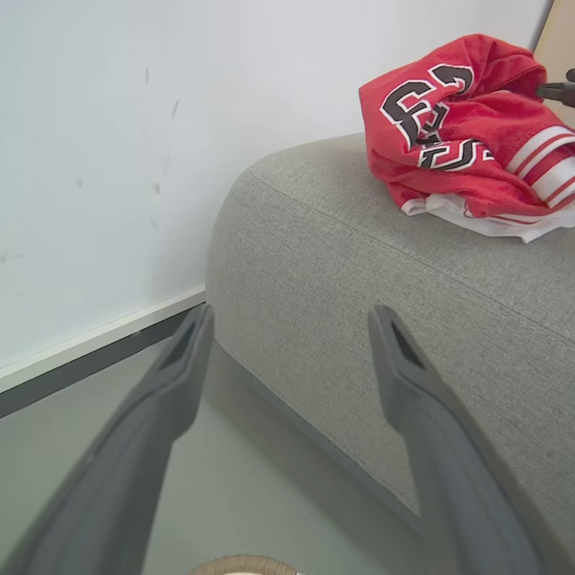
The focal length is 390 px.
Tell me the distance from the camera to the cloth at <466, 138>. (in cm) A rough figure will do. approximately 28 centimeters
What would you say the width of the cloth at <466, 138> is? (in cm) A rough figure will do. approximately 18 centimeters
